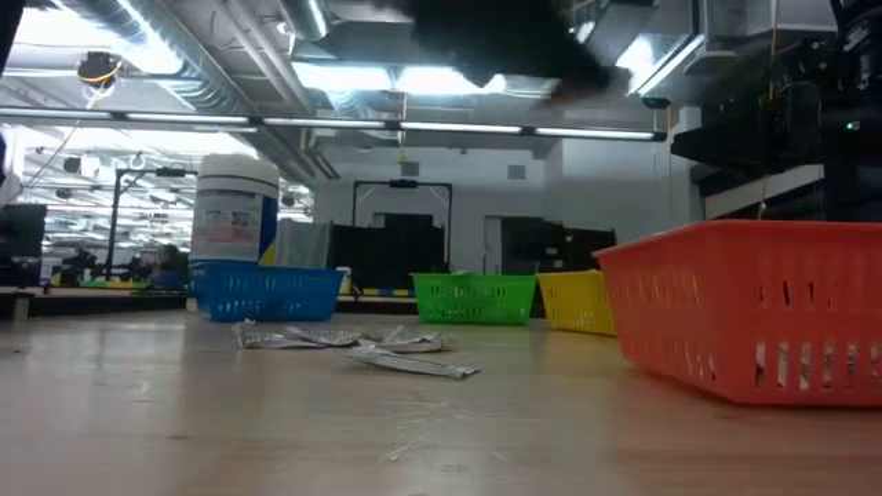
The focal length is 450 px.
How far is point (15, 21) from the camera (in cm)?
37.7
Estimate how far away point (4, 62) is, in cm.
37.9
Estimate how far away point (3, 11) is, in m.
0.369
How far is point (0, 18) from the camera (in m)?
0.368
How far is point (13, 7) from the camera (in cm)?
37.3
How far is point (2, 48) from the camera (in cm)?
37.5
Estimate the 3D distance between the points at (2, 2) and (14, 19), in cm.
1.4
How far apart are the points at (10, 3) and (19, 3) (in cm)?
0.7
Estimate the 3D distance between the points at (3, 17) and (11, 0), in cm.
1.5
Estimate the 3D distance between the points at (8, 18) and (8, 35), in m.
0.013
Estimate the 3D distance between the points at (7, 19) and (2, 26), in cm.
0.7
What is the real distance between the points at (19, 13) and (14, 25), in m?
0.011
